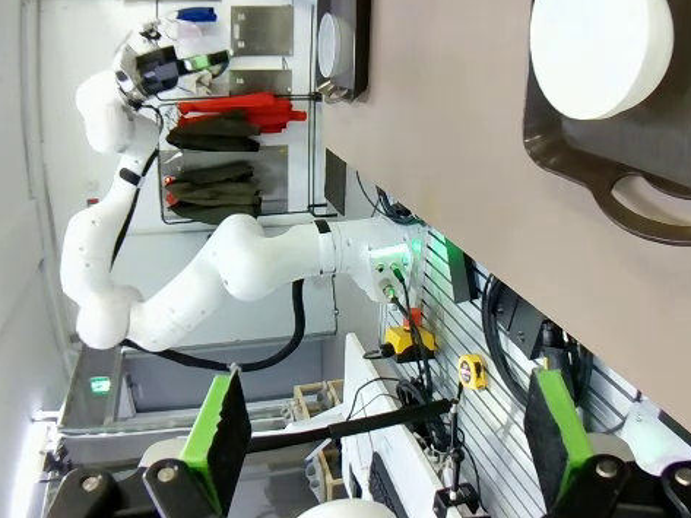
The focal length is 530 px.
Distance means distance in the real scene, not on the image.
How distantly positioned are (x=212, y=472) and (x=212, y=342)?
4.495 meters

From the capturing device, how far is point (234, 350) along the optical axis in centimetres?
440.9

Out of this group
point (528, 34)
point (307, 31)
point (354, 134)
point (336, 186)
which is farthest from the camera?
point (336, 186)

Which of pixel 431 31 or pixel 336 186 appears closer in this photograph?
pixel 431 31

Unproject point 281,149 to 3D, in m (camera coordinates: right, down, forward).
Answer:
(-0.571, -0.960, 4.565)

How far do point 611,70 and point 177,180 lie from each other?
175.71 inches

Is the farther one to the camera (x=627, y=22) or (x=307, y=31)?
(x=307, y=31)

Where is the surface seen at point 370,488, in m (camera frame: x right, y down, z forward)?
(0.061, 0.616, 1.328)

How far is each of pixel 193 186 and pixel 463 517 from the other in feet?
13.296

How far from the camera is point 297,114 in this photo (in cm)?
440.5

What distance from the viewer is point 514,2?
1.411ft

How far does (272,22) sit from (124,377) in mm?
3151

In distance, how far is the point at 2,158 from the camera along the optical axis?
315.7 cm

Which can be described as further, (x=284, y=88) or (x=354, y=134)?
(x=284, y=88)

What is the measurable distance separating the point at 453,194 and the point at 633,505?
53.5cm

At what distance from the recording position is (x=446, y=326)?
97.0 cm

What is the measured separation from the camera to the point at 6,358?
10.233ft

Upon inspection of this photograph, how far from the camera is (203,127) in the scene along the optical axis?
4256 millimetres

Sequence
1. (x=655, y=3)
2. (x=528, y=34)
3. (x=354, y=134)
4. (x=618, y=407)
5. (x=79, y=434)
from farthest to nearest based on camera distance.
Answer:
(x=79, y=434) > (x=354, y=134) > (x=618, y=407) > (x=528, y=34) > (x=655, y=3)

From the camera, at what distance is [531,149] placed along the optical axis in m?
0.398

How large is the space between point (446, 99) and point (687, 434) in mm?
451

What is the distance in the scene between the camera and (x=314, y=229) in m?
1.083

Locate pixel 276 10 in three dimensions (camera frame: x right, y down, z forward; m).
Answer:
(-0.578, -2.010, 3.954)
